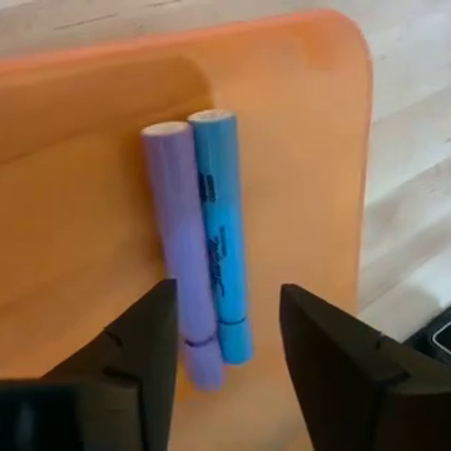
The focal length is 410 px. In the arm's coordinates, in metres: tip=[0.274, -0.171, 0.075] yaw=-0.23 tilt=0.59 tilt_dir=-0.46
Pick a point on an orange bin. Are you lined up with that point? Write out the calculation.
Orange bin: at (44, 163)
Where the gripper would land: (133, 214)
Error right in the image ≈ -0.029 m
Error up in the image ≈ 0.025 m
Image right, in the arm's axes = (cos(yaw), sin(yaw)) = (cos(-0.23), sin(-0.23)) = (0.974, -0.228)
Image up, in the arm's axes = (-sin(yaw), cos(yaw)) = (0.228, 0.974)
Move = error right × image right + error up × image up = -0.029 × (0.974, -0.228) + 0.025 × (0.228, 0.974) = (-0.023, 0.031) m
Target = tip + move = (0.274, -0.171) + (-0.023, 0.031) = (0.251, -0.140) m
Distance to move = √((-0.023)² + 0.031²) = 0.039 m
Lined up (within 0.02 m)? 0.039 ≥ 0.02, so no
